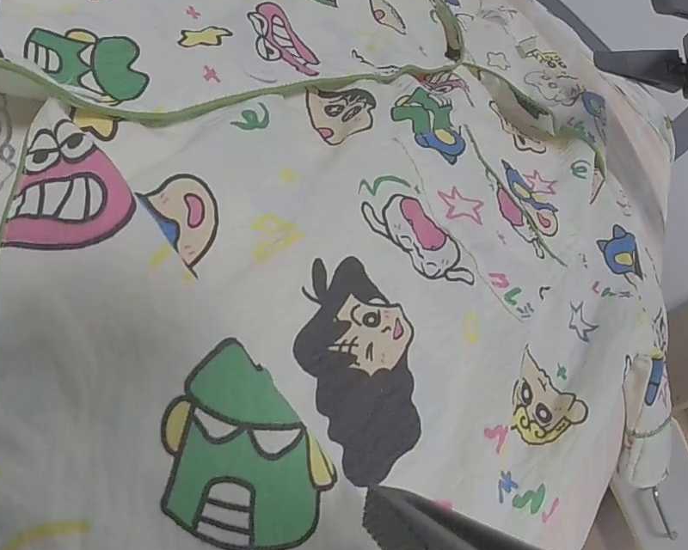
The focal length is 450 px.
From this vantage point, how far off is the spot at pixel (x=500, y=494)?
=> 14.4 centimeters
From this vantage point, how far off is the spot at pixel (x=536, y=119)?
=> 31.5 centimeters
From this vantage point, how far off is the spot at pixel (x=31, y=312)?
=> 8.2 centimeters
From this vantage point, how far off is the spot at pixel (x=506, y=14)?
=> 42.0 centimeters
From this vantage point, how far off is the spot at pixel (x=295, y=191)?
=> 15.6 centimeters
